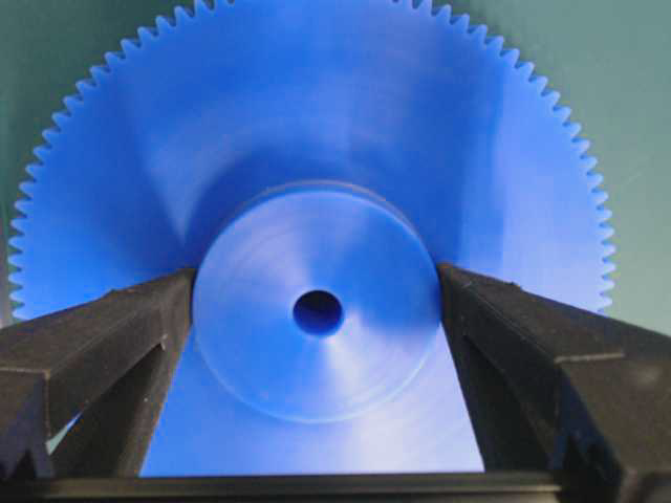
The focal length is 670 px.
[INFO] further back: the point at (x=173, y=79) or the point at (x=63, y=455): the point at (x=173, y=79)
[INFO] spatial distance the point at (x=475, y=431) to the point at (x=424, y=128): 7.0 cm
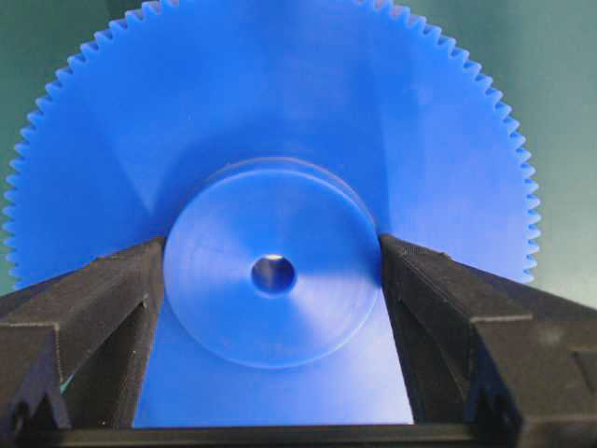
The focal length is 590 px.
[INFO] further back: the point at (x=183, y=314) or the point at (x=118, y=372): the point at (x=183, y=314)
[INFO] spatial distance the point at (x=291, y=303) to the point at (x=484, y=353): 7.2 cm
